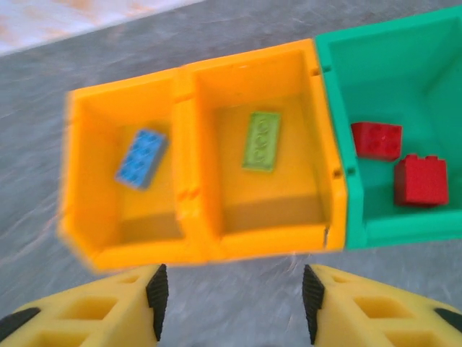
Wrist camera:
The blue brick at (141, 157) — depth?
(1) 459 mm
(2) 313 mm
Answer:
2
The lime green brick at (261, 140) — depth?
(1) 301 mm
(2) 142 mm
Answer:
1
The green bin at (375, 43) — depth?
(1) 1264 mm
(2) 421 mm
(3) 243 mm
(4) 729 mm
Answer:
3
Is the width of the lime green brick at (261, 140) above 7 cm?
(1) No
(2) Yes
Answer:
1
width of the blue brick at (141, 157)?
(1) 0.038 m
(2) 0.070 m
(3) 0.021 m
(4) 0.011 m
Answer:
1
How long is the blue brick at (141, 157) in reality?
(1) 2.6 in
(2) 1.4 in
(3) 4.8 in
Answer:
1
